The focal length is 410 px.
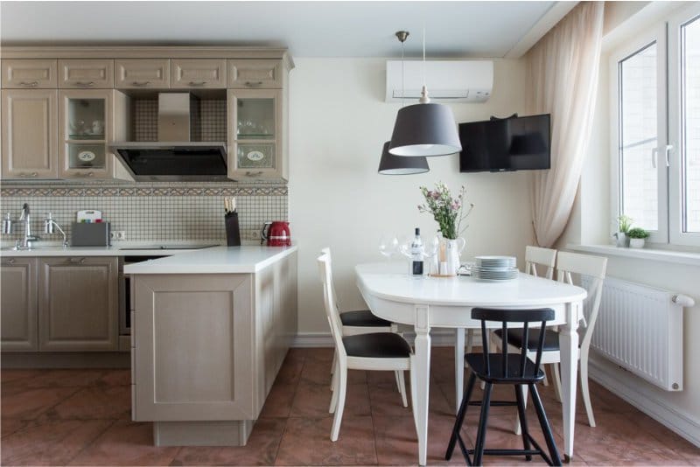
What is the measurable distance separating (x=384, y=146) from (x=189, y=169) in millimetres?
1645

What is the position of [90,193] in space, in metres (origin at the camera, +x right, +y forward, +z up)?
(-2.27, 3.60, 0.35)

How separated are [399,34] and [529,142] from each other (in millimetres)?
1316

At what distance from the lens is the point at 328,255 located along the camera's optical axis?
2414 millimetres

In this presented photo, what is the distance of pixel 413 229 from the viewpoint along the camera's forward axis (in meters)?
3.65

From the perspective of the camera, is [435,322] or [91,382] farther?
[91,382]

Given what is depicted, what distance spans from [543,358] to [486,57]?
2.73 m

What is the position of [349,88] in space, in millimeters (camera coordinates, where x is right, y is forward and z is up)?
(-4, 3629, 1277)

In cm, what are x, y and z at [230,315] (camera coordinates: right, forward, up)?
(-56, 192, -38)

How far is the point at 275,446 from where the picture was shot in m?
1.97

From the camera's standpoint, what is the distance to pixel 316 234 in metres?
3.63

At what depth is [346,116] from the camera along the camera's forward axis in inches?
143

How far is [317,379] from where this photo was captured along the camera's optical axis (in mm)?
2850

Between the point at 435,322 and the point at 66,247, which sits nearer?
the point at 435,322

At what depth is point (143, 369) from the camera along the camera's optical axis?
6.22ft

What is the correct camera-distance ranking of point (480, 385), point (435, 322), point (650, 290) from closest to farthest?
1. point (435, 322)
2. point (650, 290)
3. point (480, 385)

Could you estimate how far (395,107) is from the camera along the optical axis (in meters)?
3.62

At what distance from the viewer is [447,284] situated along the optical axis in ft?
6.87

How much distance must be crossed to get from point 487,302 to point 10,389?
3092 millimetres

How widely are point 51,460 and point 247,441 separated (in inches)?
34.5

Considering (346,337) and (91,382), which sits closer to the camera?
(346,337)

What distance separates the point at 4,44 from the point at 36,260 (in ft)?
5.88

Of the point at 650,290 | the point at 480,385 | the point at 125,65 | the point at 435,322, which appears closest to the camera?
the point at 435,322
